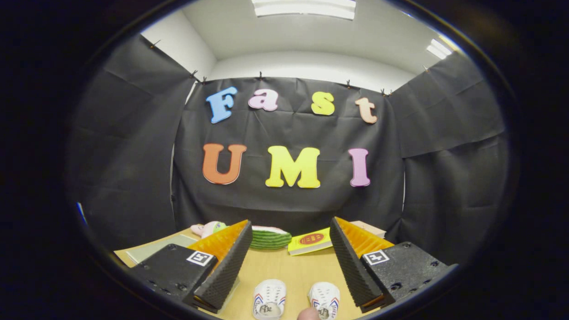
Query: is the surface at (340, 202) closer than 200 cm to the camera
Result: Yes.
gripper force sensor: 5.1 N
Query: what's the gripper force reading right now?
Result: 5.1 N
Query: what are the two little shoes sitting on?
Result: the wooden table
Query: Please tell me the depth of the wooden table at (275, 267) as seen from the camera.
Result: 44.8 cm.
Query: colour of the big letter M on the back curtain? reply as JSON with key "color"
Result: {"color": "yellow"}
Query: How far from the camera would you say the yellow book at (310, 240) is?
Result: 62.3 cm.
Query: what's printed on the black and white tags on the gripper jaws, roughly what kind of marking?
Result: square fiducial-style markers
